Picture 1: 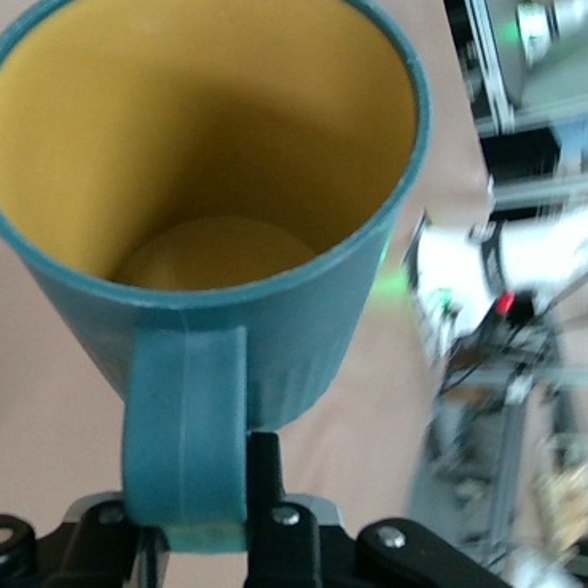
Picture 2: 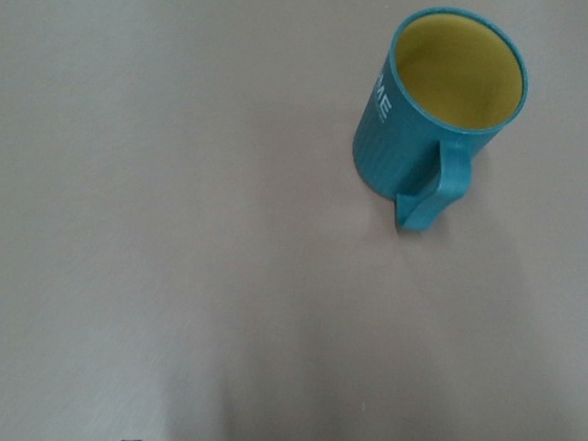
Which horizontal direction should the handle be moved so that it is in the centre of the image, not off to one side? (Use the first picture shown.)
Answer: Right
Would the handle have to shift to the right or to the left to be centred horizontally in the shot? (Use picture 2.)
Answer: Left
